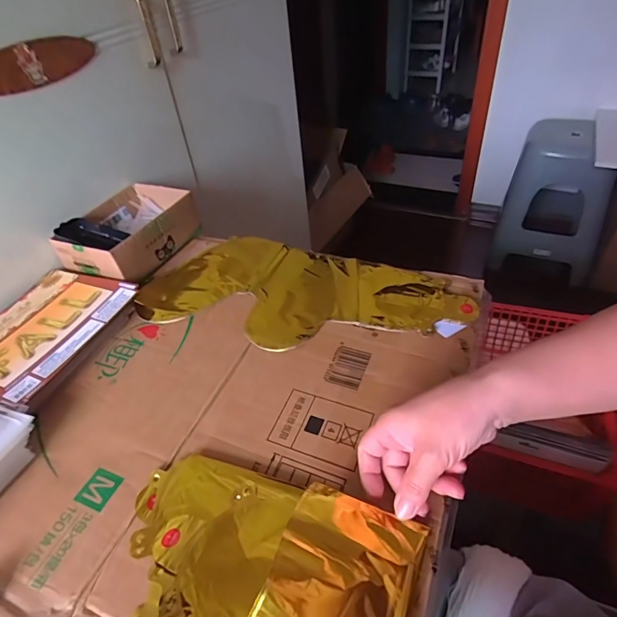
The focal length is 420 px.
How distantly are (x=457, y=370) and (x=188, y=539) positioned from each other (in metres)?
0.31

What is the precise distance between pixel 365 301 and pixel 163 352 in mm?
263

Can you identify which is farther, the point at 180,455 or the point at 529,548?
the point at 529,548

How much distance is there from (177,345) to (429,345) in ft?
1.01

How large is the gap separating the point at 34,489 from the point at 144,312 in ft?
0.81

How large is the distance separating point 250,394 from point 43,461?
21.5 centimetres

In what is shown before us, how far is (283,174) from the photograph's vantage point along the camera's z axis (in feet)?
4.41

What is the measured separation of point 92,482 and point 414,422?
0.31m

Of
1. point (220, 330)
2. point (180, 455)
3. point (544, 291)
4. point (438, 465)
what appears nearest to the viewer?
point (438, 465)

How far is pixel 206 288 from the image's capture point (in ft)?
1.93

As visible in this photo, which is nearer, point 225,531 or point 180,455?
point 225,531

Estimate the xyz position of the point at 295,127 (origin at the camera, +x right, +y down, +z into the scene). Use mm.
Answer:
(-39, -535, 1235)

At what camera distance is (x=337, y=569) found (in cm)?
28.8

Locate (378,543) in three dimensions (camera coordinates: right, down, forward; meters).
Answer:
(0.052, 0.175, 0.311)

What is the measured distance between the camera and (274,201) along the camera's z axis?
1.39 m

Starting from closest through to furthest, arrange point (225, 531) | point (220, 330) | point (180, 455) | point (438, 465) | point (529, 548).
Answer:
1. point (438, 465)
2. point (225, 531)
3. point (180, 455)
4. point (220, 330)
5. point (529, 548)

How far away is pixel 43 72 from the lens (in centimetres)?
55.9

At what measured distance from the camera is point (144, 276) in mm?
635

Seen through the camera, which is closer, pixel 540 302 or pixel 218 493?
pixel 218 493

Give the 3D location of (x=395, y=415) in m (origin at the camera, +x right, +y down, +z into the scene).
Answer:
(0.069, 0.085, 0.335)

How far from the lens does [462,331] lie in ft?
1.66

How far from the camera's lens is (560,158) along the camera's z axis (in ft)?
5.25

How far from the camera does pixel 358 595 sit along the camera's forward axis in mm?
286
